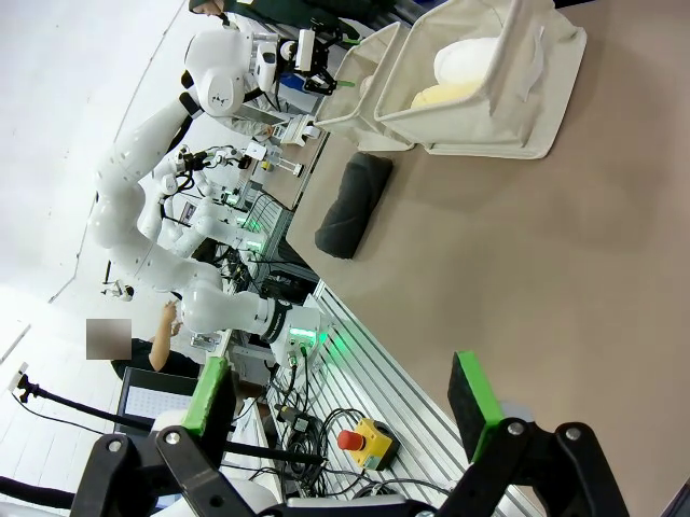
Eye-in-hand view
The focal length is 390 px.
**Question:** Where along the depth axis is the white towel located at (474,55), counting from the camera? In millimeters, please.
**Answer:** 482

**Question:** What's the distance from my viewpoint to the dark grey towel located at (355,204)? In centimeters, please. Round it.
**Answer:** 73

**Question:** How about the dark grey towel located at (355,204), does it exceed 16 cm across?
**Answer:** nope

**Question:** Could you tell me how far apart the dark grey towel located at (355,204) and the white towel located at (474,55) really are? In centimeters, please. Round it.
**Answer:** 35

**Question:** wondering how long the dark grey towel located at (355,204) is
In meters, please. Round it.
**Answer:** 0.21

